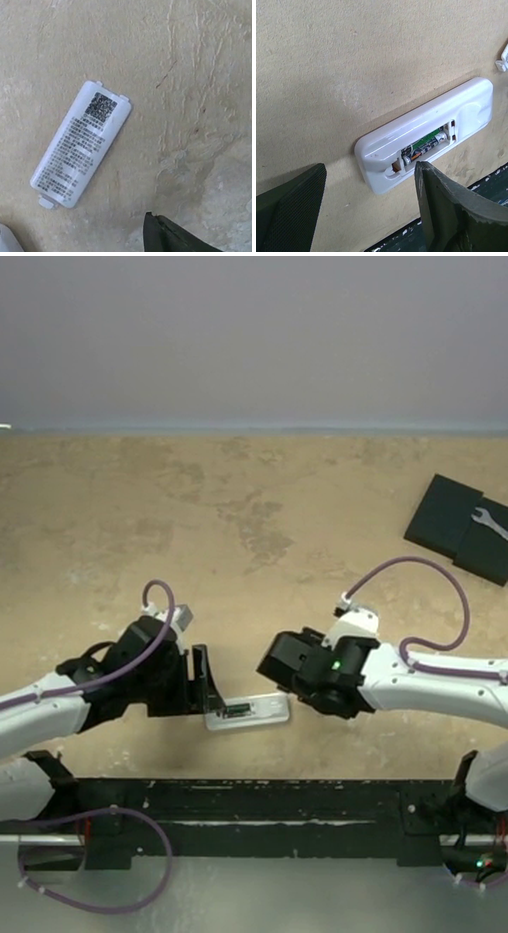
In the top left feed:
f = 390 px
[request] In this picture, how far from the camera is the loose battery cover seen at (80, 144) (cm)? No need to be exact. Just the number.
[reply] 17
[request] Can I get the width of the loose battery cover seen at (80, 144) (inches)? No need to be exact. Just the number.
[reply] 1
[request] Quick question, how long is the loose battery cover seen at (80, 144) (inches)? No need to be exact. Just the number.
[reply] 2
